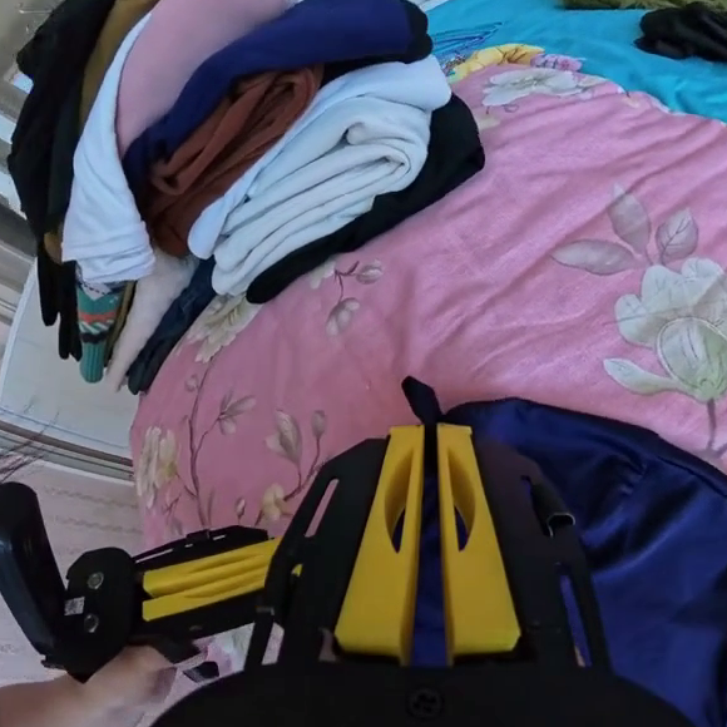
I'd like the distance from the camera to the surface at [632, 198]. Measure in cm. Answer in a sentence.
In this image, the depth of the surface at [632, 198] is roughly 19.2 cm.

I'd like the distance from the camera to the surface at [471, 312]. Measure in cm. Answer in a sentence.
In this image, the depth of the surface at [471, 312] is roughly 23.4 cm.

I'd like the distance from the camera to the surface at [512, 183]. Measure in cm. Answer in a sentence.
In this image, the depth of the surface at [512, 183] is roughly 26.1 cm.

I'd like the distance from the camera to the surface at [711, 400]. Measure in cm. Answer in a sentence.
In this image, the depth of the surface at [711, 400] is roughly 12.3 cm.

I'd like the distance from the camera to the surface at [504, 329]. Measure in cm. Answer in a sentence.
In this image, the depth of the surface at [504, 329] is roughly 21.4 cm.

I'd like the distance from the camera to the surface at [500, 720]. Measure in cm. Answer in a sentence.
In this image, the depth of the surface at [500, 720] is roughly 3.0 cm.

